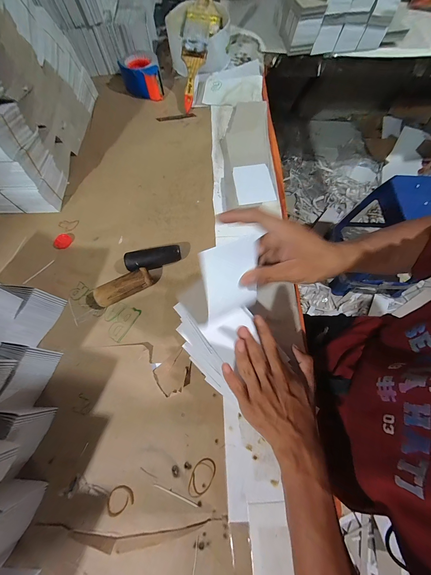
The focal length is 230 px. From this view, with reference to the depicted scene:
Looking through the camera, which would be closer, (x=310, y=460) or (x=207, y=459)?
(x=310, y=460)

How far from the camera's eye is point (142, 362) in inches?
15.02

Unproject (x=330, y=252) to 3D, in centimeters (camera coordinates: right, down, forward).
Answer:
(13.8, -4.2, 27.5)

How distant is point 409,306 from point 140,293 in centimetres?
131.5

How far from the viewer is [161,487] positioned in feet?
1.056

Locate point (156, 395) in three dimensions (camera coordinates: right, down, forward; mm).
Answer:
(-94, 172, 364)

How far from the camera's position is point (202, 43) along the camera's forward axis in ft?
1.892

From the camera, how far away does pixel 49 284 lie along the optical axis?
44.1 centimetres

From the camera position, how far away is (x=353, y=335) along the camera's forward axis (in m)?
0.437

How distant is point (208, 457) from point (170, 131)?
702 millimetres

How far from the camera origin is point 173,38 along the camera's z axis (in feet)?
2.152

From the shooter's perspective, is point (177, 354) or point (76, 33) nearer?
point (177, 354)

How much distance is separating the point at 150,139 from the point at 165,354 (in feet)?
1.784

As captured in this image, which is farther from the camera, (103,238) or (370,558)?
(370,558)

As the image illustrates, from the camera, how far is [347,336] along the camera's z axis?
0.440m

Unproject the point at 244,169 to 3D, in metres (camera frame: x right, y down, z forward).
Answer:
(0.062, -0.255, 0.496)

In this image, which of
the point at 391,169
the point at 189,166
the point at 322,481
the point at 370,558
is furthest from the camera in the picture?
the point at 391,169

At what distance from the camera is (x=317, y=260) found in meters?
0.274

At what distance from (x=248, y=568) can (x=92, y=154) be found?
840 millimetres

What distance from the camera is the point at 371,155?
1561mm

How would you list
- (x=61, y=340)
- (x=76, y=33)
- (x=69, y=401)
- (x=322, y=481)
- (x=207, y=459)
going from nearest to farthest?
(x=322, y=481), (x=207, y=459), (x=69, y=401), (x=61, y=340), (x=76, y=33)

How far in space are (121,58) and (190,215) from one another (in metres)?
0.588

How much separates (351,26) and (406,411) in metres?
1.113
